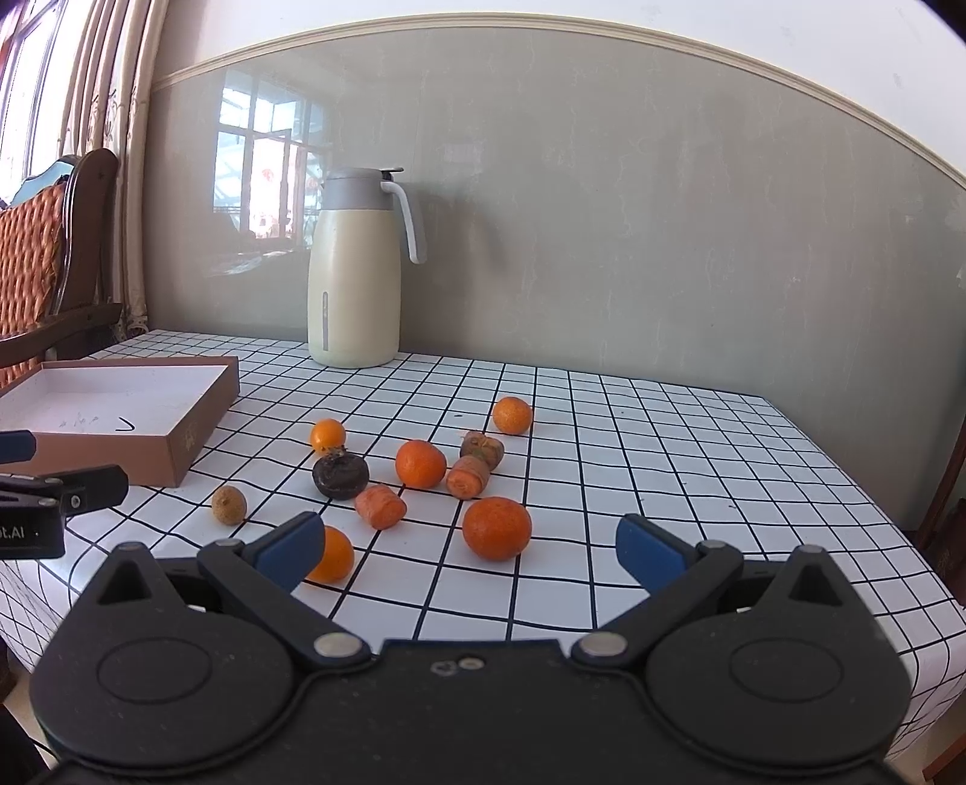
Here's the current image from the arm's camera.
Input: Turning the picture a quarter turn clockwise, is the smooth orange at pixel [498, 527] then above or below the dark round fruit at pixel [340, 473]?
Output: Below.
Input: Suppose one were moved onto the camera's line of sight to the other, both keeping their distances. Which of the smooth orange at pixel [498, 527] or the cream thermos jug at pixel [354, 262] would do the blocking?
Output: The smooth orange.
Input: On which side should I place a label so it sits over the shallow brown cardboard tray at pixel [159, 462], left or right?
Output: Left.
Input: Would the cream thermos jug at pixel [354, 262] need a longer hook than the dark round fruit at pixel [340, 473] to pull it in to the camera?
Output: Yes.
